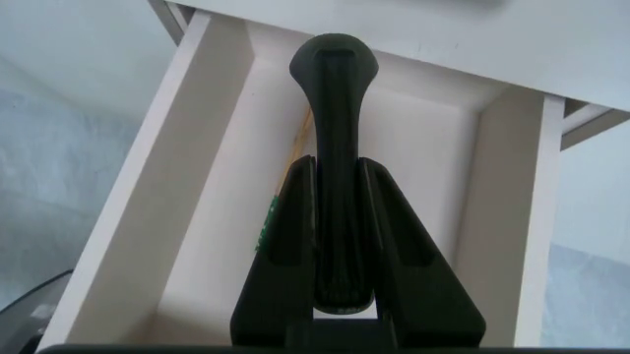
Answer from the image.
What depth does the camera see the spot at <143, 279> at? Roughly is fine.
Around 35 cm.

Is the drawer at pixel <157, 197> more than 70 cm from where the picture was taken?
No.

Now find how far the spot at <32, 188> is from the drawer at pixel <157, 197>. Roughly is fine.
Around 71 cm.

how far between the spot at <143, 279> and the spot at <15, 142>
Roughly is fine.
Around 79 cm.

